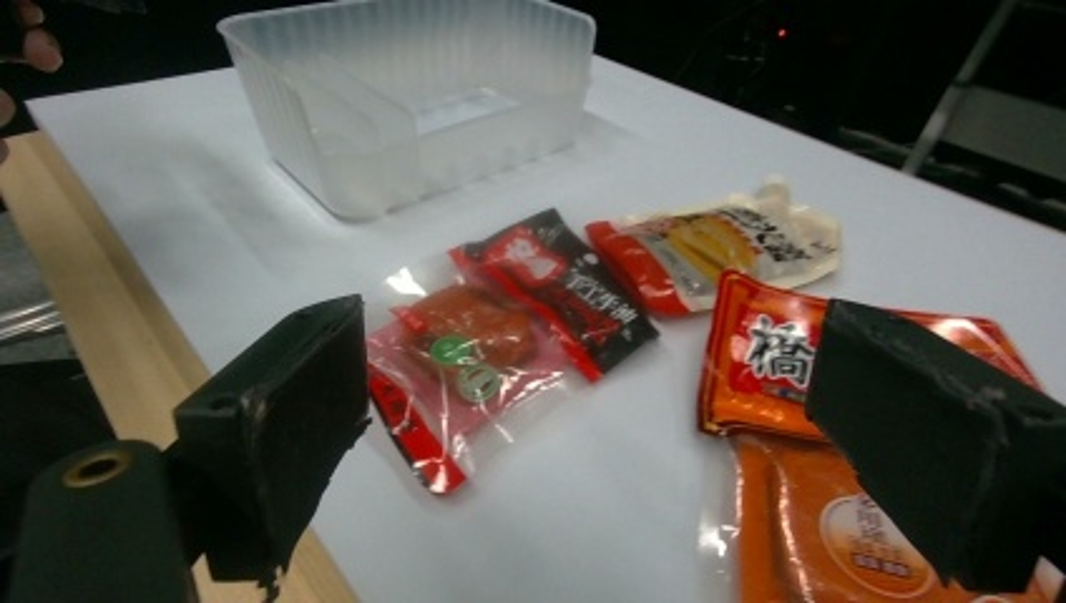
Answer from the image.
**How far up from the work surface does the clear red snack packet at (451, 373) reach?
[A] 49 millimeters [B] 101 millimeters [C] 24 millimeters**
[C]

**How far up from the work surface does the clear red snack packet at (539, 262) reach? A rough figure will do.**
21 millimeters

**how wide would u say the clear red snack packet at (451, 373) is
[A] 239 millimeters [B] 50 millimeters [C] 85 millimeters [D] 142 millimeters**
[C]

